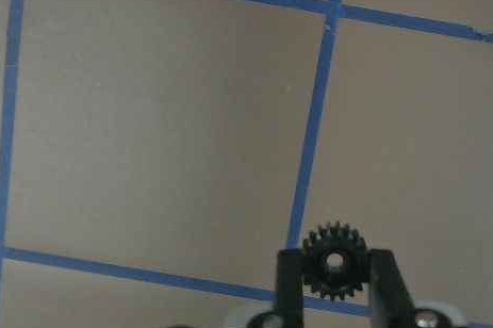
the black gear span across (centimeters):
2
